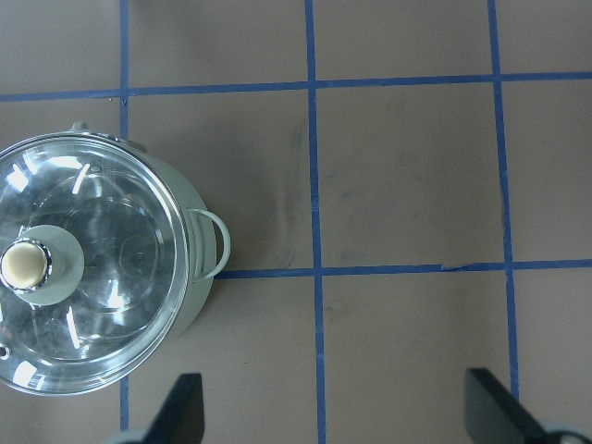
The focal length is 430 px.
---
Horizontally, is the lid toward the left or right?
left

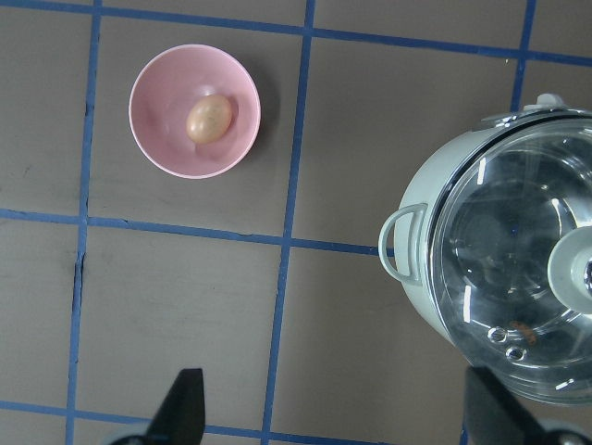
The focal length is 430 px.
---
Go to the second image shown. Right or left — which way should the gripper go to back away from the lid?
left

